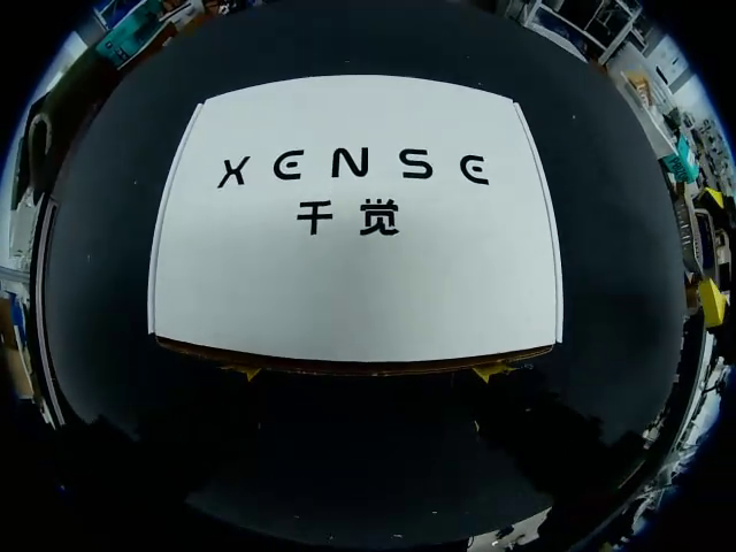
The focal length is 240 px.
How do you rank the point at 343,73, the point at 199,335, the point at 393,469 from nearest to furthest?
1. the point at 199,335
2. the point at 393,469
3. the point at 343,73

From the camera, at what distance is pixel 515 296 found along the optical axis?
7.7 centimetres

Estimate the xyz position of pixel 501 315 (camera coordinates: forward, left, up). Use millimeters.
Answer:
(76, -47, -16)

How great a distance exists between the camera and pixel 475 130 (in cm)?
8.6

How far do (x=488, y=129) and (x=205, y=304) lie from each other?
5.33 inches

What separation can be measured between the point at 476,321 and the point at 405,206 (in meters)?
0.05

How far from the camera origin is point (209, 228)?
7.6cm

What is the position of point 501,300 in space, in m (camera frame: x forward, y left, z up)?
(0.077, -0.047, -0.011)

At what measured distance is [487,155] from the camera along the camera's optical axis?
8.4cm

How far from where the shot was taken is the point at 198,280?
0.07 metres

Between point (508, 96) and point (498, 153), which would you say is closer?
point (498, 153)

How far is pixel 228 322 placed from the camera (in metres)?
0.07

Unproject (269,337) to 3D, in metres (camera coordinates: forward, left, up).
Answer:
(0.071, 0.032, -0.022)

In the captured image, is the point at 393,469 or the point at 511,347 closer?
the point at 511,347

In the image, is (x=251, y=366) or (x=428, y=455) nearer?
(x=251, y=366)

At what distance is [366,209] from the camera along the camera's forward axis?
0.08 meters

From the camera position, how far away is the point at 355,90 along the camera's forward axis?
0.09 metres

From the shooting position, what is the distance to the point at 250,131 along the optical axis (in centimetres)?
8.1

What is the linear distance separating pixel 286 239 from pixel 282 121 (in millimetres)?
53

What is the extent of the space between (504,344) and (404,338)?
37 mm

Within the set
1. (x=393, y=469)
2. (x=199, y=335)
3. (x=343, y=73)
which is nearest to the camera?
(x=199, y=335)

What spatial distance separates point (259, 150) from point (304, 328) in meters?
0.07

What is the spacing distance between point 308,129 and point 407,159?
4.1 cm
